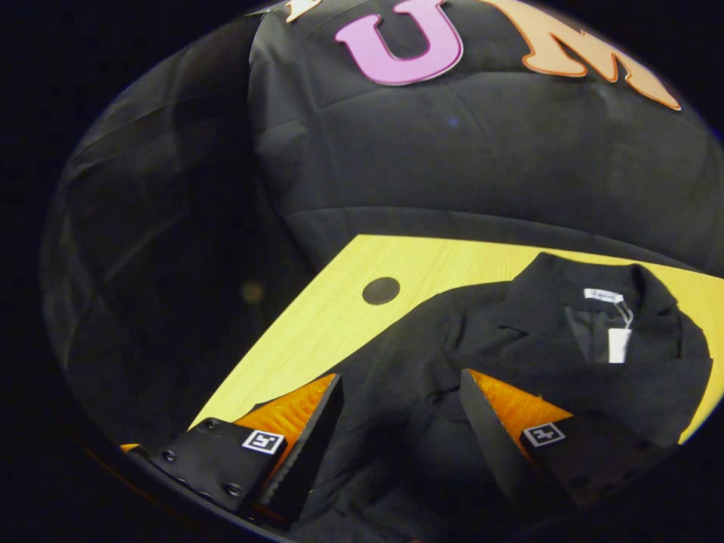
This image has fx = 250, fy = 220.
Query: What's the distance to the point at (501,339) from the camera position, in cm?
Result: 19.0
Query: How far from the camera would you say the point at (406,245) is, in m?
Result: 0.402
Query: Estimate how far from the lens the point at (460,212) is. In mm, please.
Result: 494
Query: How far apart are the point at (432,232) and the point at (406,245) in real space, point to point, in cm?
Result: 19.3
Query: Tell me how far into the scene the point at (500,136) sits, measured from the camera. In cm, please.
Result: 33.2
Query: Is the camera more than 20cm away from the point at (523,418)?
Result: no
